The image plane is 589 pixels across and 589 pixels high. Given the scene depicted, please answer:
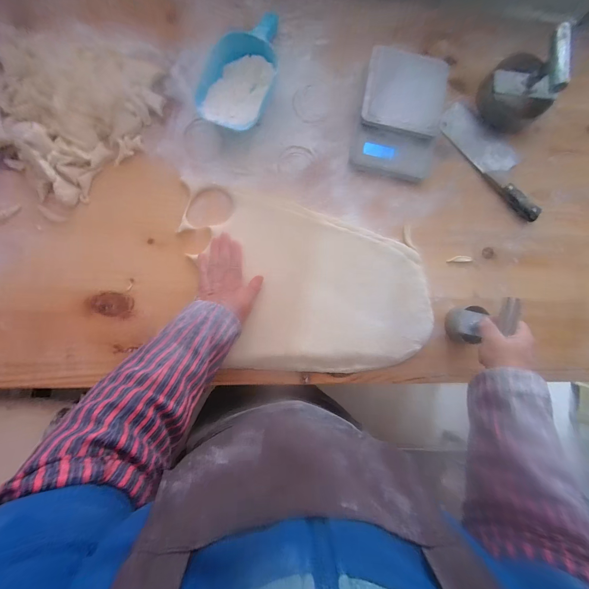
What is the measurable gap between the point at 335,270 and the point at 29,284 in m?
0.543

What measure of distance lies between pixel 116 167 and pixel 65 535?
1.725 feet

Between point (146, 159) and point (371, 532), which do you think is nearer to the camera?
point (371, 532)

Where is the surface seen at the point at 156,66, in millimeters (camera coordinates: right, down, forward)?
(-260, -427, 494)

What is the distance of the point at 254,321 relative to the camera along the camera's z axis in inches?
19.40

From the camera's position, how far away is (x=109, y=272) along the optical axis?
1.560 feet

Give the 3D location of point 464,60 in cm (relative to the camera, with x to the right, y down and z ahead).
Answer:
(36.0, -49.5, 55.7)

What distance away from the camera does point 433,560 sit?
0.173 meters

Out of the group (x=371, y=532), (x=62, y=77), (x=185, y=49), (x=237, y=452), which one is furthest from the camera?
(x=185, y=49)

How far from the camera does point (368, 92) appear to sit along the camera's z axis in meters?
0.496

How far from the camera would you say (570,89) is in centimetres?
57.6

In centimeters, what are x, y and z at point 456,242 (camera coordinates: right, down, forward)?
(33.7, -10.9, 54.9)

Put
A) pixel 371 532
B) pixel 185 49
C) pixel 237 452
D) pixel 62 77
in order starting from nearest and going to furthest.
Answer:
pixel 371 532
pixel 237 452
pixel 62 77
pixel 185 49

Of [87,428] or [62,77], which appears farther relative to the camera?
[62,77]

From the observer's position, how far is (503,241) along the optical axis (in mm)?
540

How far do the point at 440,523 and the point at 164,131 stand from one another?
26.09 inches

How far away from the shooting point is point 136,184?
485 millimetres

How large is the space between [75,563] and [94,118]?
59.3 cm

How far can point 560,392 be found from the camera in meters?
1.416

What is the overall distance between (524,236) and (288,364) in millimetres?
554

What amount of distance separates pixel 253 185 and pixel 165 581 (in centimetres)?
50.9

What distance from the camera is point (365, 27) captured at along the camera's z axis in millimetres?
530

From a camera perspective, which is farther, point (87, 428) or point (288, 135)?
point (288, 135)
